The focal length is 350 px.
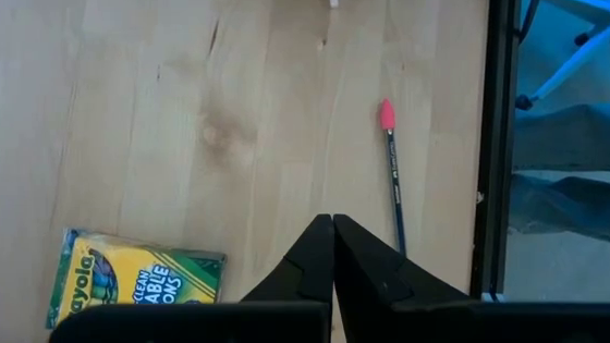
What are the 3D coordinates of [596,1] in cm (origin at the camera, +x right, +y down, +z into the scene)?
(87.6, -51.1, 107.7)

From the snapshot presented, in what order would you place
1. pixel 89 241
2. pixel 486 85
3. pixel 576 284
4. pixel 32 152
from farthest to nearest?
pixel 576 284 → pixel 486 85 → pixel 32 152 → pixel 89 241

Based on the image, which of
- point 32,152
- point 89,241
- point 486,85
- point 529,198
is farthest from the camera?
point 529,198

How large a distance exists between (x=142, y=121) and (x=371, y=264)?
0.24 metres

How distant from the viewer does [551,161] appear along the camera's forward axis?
2.775ft

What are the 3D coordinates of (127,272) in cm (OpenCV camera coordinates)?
(-11.5, 6.6, 22.4)

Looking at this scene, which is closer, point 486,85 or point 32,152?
point 32,152

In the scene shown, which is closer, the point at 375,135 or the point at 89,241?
the point at 89,241

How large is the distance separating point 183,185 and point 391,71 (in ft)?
0.63

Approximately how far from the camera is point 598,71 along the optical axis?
1208 millimetres

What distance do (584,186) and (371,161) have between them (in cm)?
81.4

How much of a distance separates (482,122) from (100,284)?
32.1 centimetres

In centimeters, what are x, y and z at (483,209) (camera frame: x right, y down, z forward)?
(15.1, 3.2, 30.3)

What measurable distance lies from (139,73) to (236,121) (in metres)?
0.08

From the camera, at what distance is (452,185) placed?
29.8 centimetres

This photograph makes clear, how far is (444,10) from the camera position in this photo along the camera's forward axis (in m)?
0.31

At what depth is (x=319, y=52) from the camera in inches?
11.30

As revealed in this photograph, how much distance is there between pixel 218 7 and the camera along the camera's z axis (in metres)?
0.28

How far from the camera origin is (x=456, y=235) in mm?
296

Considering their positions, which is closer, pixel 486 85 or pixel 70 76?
pixel 70 76

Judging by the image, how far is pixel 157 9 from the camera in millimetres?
269

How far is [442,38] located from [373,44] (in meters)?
0.06

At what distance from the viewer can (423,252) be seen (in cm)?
29.0
